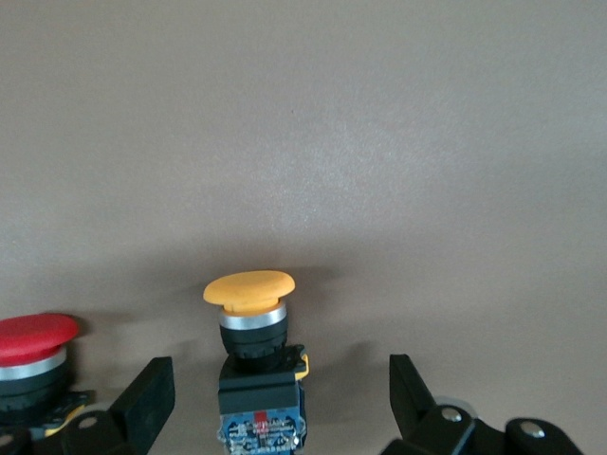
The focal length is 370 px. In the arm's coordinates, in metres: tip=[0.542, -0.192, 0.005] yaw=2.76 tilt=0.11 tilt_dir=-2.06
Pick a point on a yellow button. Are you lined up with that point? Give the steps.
Yellow button: pixel (248, 293)
Spot straight below the gripper: (281, 362)
Error right in the image ~ -0.014 m
Error up in the image ~ 0.032 m
Image right, in the arm's axes = (cos(yaw), sin(yaw)) = (cos(2.76), sin(2.76)) = (-0.928, 0.372)
Image up, in the arm's axes = (-sin(yaw), cos(yaw)) = (-0.372, -0.928)
Move = error right * image right + error up * image up = -0.014 * (-0.928, 0.372) + 0.032 * (-0.372, -0.928) = (0.001, -0.035) m
Target = tip + move = (0.542, -0.192) + (0.001, -0.035) = (0.543, -0.227) m
Distance to move = sqrt(0.001**2 + (-0.035)**2) = 0.035 m
Lined up (within 0.02 m)? 0.035 >= 0.02, so no
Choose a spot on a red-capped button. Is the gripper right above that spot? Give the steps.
Red-capped button: pixel (30, 338)
Spot straight below the gripper: (281, 362)
Error right in the image ~ -0.107 m
Error up in the image ~ 0.014 m
Image right, in the arm's axes = (cos(yaw), sin(yaw)) = (cos(2.76), sin(2.76)) = (-0.928, 0.372)
Image up, in the arm's axes = (-sin(yaw), cos(yaw)) = (-0.372, -0.928)
Move = error right * image right + error up * image up = -0.107 * (-0.928, 0.372) + 0.014 * (-0.372, -0.928) = (0.094, -0.053) m
Target = tip + move = (0.542, -0.192) + (0.094, -0.053) = (0.636, -0.245) m
Distance to move = sqrt(0.094**2 + (-0.053)**2) = 0.108 m
Lined up (within 0.02 m)? 0.108 >= 0.02, so no
